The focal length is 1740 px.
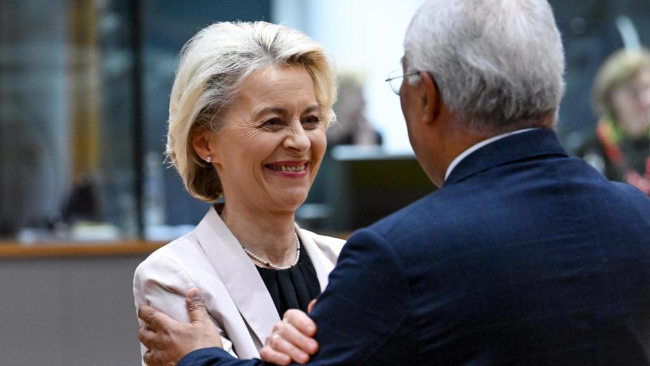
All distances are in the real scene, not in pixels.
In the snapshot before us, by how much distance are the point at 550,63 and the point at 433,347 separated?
516 mm

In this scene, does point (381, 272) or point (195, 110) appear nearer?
point (381, 272)

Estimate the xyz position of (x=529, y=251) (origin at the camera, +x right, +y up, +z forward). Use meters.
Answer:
(0.32, -0.11, 2.74)

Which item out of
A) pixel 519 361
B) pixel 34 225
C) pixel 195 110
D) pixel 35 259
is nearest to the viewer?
pixel 519 361

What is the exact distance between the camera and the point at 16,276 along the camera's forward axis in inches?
351

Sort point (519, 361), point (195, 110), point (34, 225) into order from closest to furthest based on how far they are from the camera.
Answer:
point (519, 361), point (195, 110), point (34, 225)

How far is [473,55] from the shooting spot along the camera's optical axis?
2.80m

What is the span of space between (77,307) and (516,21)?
249 inches

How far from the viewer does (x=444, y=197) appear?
2.85 m

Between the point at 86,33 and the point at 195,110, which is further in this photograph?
the point at 86,33

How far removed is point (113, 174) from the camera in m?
10.8

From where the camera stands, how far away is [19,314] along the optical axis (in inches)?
346

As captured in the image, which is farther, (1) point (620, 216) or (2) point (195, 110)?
(2) point (195, 110)

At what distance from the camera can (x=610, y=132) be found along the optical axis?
9903 mm

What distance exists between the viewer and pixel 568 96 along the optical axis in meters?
11.2

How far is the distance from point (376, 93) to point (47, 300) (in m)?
4.54

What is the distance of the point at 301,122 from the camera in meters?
4.12

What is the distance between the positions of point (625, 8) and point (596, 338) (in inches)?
346

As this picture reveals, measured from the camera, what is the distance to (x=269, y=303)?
12.5 feet

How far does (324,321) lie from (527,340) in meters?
0.34

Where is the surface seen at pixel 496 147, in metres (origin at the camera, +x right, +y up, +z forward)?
(0.29, 0.06, 2.89)

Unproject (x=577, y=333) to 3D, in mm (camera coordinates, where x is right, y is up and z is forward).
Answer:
(399, -237, 2746)

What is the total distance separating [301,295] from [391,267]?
52.3 inches
